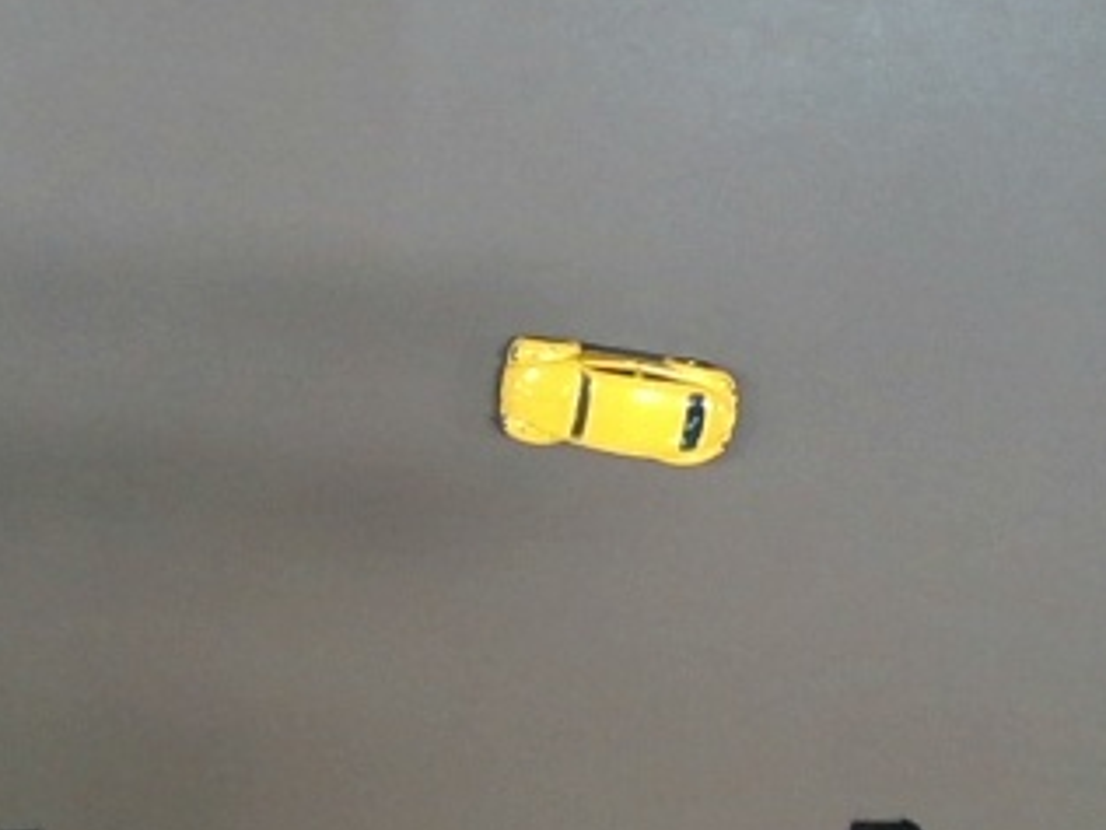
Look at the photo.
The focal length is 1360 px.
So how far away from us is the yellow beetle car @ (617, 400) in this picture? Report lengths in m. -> 0.584 m
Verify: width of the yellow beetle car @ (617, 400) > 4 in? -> no
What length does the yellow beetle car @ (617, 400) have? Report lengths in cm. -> 10.2 cm
